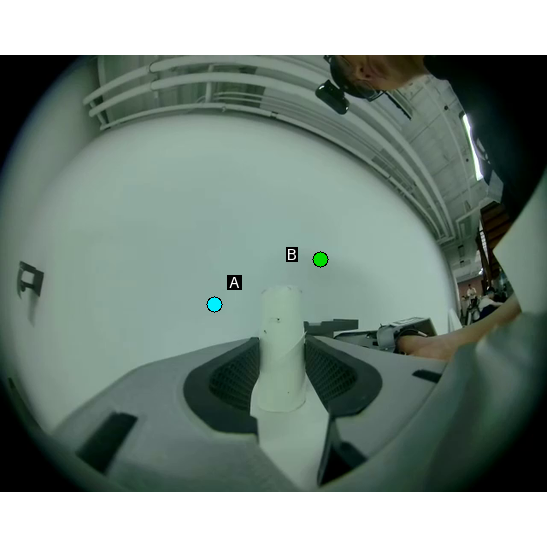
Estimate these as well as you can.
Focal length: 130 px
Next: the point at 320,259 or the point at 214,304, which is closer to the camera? the point at 214,304
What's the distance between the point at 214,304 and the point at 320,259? 314 mm
